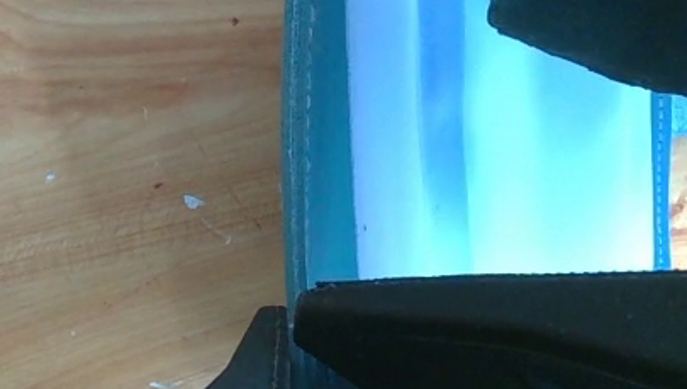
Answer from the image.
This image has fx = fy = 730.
From the viewpoint of this photo, the surface at x=117, y=107 is 143 mm away.
Weighing the surface at x=485, y=148 against the surface at x=413, y=337 for camera distance, the nearer is the surface at x=413, y=337.
The distance between the lens and the surface at x=547, y=219 is 185 mm.
When the surface at x=201, y=294 and the surface at x=586, y=316 are compared by camera distance, the farther is the surface at x=201, y=294.
The distance of the surface at x=485, y=148 from the surface at x=586, y=316 is about 108 mm.
